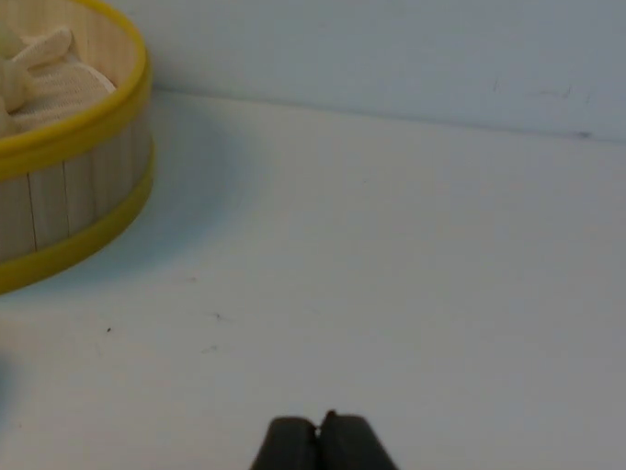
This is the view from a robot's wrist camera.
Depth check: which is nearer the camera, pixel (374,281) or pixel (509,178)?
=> Pixel (374,281)
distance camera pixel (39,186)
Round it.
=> 37 centimeters
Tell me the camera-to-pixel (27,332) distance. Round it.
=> 36 centimeters
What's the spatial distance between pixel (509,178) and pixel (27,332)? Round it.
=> 30 centimeters
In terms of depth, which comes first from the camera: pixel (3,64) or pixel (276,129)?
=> Pixel (3,64)
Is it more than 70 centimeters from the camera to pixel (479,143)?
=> No
